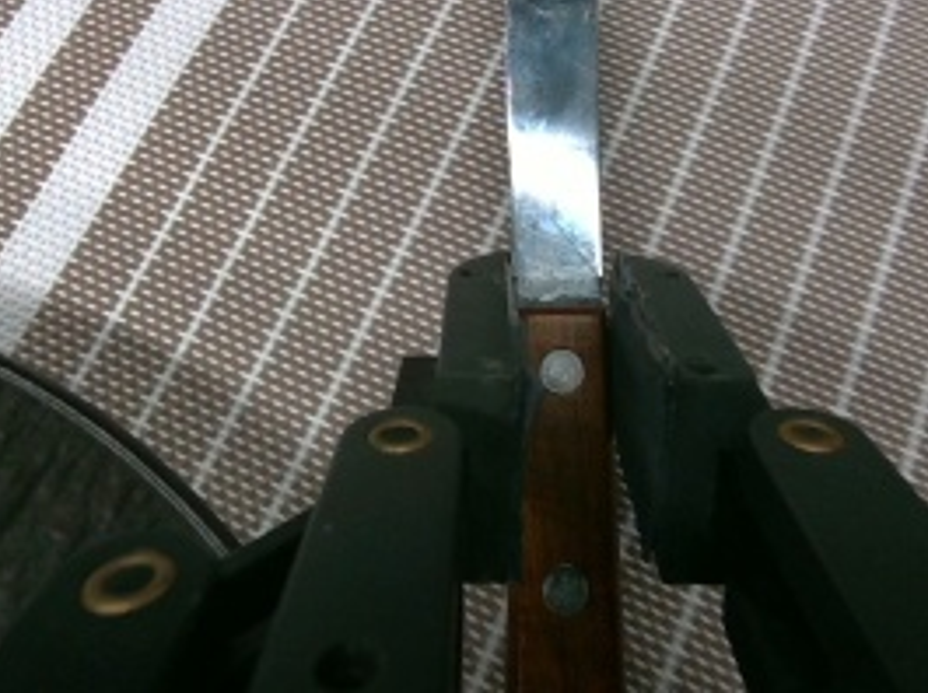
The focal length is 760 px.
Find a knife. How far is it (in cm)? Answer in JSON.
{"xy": [565, 596], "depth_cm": 8.2}
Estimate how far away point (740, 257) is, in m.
0.129
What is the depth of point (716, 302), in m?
0.126
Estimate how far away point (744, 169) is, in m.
0.133
